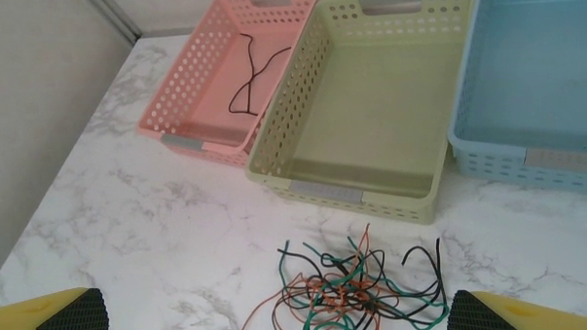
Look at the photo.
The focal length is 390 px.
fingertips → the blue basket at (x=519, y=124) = 43.3 centimeters
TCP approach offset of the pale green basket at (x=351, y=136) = 40.0 centimeters
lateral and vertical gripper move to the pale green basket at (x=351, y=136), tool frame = 9.6 centimeters to the right / 11.8 centimeters down
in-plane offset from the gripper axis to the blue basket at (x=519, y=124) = 26.7 centimeters to the right / 7.5 centimeters down
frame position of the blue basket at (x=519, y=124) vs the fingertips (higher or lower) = higher
